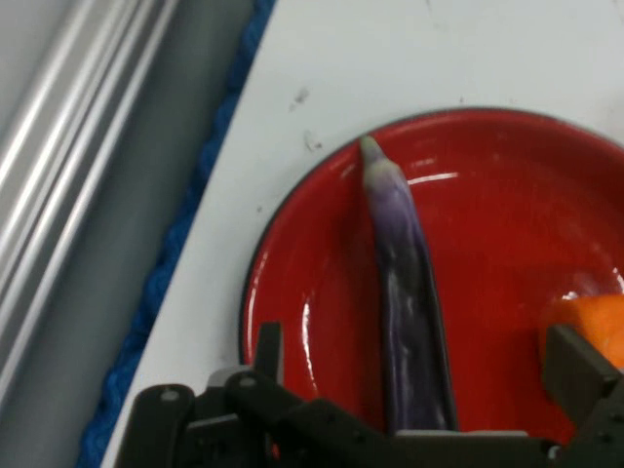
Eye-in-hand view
Determine whether the spot at [542, 416] or the spot at [92, 122] is closer to the camera.
A. the spot at [92, 122]
B. the spot at [542, 416]
B
How far into the scene is the spot at [260, 226], counting from the camera?
A. 342 millimetres
B. 864 millimetres
C. 215 millimetres
D. 544 millimetres
A
Of the two, the spot at [565, 307] and the spot at [41, 207], which is closest to the camera?
A. the spot at [41, 207]
B. the spot at [565, 307]
B
I want to know how far the spot at [459, 140] is from the camera.
A. 858 millimetres
B. 1381 millimetres
C. 533 millimetres
D. 331 millimetres
D
